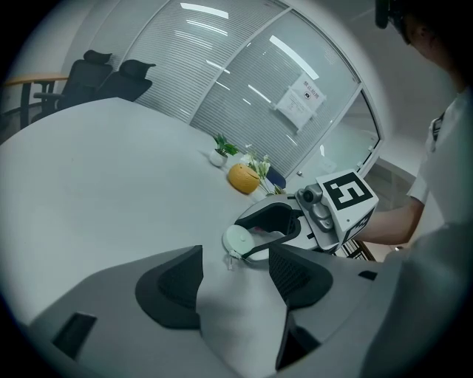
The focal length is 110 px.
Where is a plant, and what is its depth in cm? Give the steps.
Pixel: (224, 148)
Endpoints: (213, 138), (233, 155)
Span in the image = sqrt((233 - 213)**2 + (155 - 138)**2) = 26 px
True span ~ 8.2 cm
Distance from the camera = focal length * true span / span in the image = 110 * 8.2 / 26 = 34.7 cm
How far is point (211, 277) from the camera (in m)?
0.107
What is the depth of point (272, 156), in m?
1.048
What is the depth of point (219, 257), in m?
0.136
